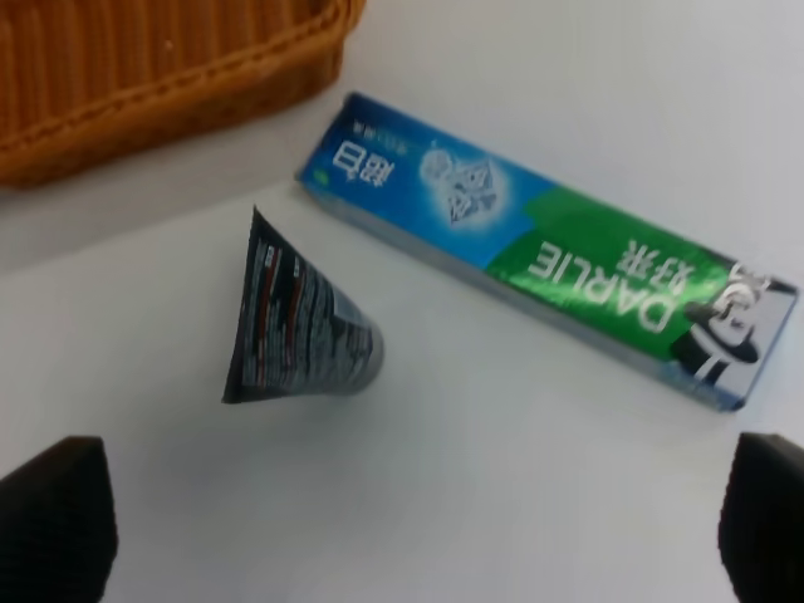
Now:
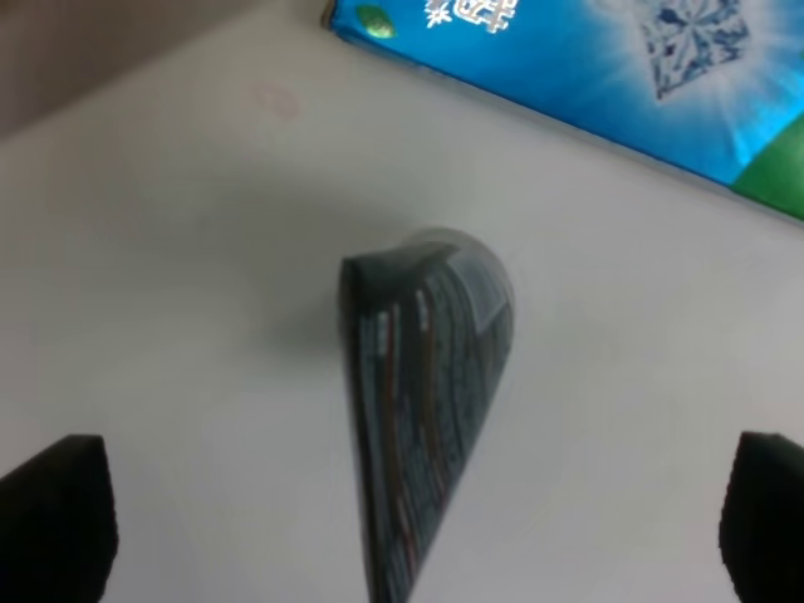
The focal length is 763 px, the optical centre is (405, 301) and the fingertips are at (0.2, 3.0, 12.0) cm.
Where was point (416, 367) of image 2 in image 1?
[287, 292]
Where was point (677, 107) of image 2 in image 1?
[461, 228]
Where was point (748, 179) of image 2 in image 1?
[492, 266]
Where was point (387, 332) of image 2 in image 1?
[272, 257]
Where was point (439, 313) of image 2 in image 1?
[308, 278]
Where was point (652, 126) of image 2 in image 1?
[448, 236]
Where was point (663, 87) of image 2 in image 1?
[454, 218]
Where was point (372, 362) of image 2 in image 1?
[261, 265]
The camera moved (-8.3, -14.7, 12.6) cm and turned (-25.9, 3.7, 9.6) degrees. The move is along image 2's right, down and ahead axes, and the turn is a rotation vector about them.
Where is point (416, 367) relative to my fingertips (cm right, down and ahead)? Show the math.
Match in image 1: (287, 292)
Lens distortion: small
Without the rotation = (287, 292) rotated by (25.9, -3.7, -9.6) degrees = (188, -53)
Parallax in y = -53 − 367 = -420 px
Pixels from centre = -53 − 301 = -354 px
Depth = (focal length × move down − pixels from centre × move ahead) ÷ parallax = (763 × (-14.7) − (-354) × 12.6) ÷ (-420) = (-11216.1 − (-4460.4)) ÷ (-420) = -6755.7 ÷ (-420) = 16.1 cm
Right of the camera = (x − centre x) × depth ÷ focal length = (416 − 405) × 16.1 ÷ 763 = 0.2 cm
Down from the camera = (y − centre y) × depth ÷ focal length = (367 − 301) × 16.1 ÷ 763 = 1.4 cm
Offset = (right, down, depth) − fingertips = (0.2, 1.4, 16.1) − (0.2, 3.0, 12.0) = (0.0, -1.6, 4.1) cm
Between the fingers? no
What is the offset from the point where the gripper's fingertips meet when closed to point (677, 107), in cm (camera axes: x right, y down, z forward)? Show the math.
Match in image 1: (461, 228)
Lens distortion: small
Without the rotation = (461, 228) rotated by (25.9, -3.7, -9.6) degrees = (369, -168)
Parallax in x = 369 − 677 = -308 px
Pixels from centre = 369 − 405 = -36 px
Depth = (focal length × move right − pixels from centre × move ahead) ÷ parallax = (763 × (-8.3) − (-36) × 12.6) ÷ (-308) = (-6332.9 − (-453.6)) ÷ (-308) = -5879.3 ÷ (-308) = 19.1 cm
Right of the camera = (x − centre x) × depth ÷ focal length = (677 − 405) × 19.1 ÷ 763 = 6.8 cm
Down from the camera = (y − centre y) × depth ÷ focal length = (107 − 301) × 19.1 ÷ 763 = -4.9 cm
Offset = (right, down, depth) − fingertips = (6.8, -4.9, 19.1) − (0.2, 3.0, 12.0) = (6.6, -7.9, 7.1) cm
Between the fingers? no
